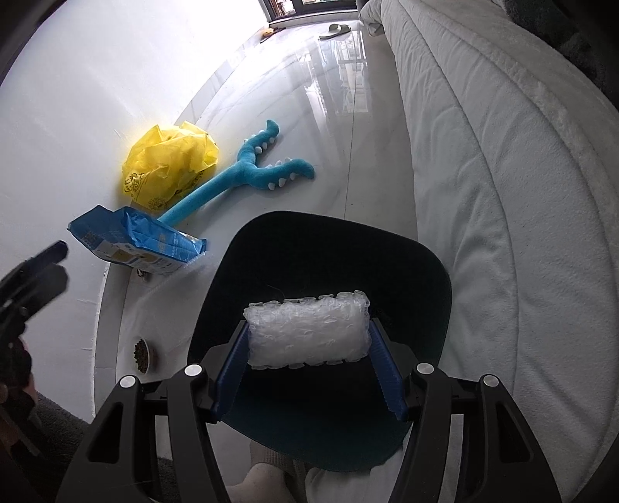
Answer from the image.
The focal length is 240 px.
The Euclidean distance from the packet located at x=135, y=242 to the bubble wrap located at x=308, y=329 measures 42.7 centimeters.
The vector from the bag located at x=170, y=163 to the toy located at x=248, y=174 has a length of 26.0 centimeters.
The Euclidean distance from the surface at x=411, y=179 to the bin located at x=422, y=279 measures 41.7 centimeters.
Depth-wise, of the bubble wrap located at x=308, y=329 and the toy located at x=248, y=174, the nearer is the bubble wrap.
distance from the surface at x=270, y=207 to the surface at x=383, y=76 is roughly 70.8 centimeters
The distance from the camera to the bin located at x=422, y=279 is 19.5 centimeters.
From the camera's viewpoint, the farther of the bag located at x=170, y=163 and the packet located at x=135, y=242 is the bag.
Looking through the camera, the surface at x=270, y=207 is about 58.5 centimeters away.
